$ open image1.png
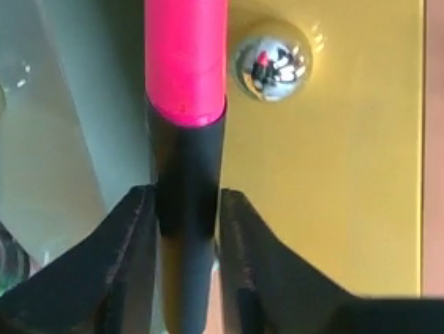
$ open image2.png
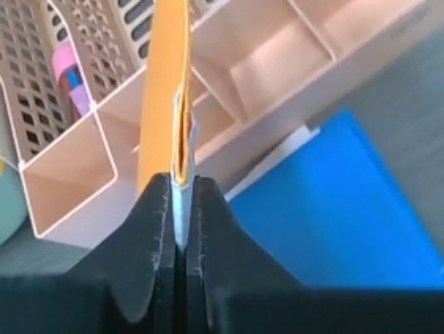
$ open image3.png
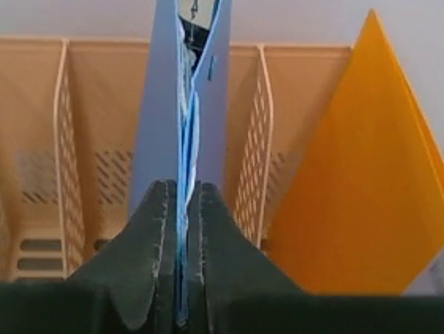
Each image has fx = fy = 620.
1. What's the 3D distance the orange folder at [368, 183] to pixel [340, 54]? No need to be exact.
The 3D distance between the orange folder at [368, 183] and pixel [340, 54] comes to 0.12 meters.
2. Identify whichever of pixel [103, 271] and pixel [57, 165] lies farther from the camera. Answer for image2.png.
Out of pixel [103, 271] and pixel [57, 165], the one further from the camera is pixel [57, 165].
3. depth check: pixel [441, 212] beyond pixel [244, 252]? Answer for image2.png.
Yep
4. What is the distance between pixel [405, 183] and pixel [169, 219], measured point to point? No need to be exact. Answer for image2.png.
The direct distance between pixel [405, 183] and pixel [169, 219] works out to 0.32 meters.
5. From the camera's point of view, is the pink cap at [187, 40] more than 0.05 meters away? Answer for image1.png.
Yep
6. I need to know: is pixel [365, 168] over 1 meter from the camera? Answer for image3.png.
Nope
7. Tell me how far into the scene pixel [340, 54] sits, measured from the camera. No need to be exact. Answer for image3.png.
Pixel [340, 54] appears at a camera distance of 0.52 meters.
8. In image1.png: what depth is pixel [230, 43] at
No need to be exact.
The distance from the camera to pixel [230, 43] is 0.17 meters.
